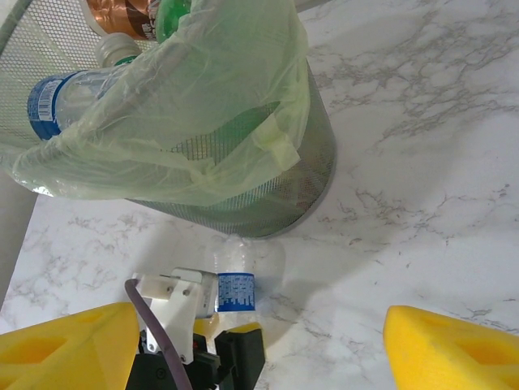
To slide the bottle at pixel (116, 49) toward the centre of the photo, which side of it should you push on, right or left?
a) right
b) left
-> b) left
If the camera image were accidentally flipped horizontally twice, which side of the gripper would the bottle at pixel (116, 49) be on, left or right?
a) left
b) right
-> a) left
